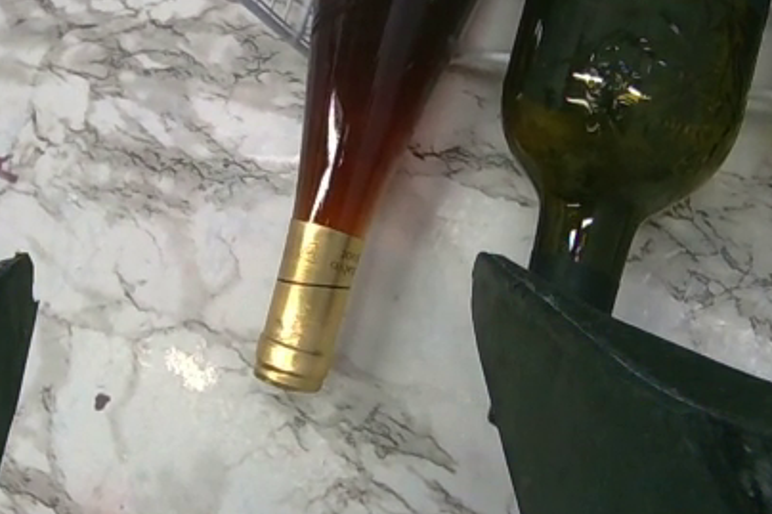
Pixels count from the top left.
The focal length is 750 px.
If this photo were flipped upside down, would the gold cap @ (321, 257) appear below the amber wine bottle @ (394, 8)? no
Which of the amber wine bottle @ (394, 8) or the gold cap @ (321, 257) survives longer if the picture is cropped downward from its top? the gold cap
